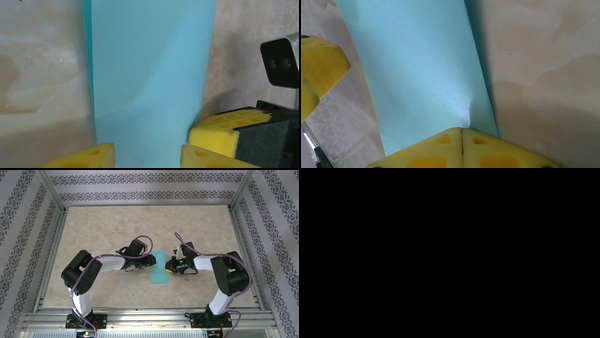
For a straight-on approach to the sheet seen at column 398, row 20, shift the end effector 3 centimeters to the left and 4 centimeters up.
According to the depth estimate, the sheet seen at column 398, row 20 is 10 centimeters from the camera.
